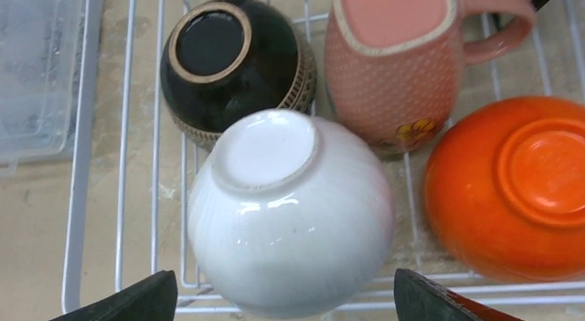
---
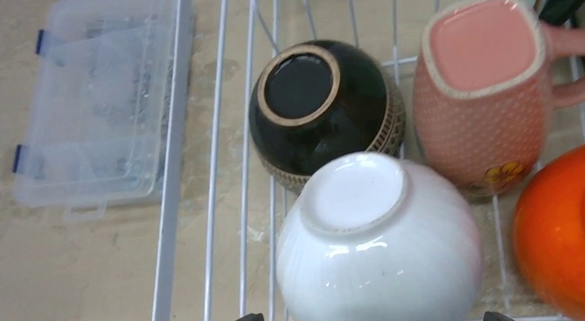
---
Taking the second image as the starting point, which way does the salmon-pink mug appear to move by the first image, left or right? left
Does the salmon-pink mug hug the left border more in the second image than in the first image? no
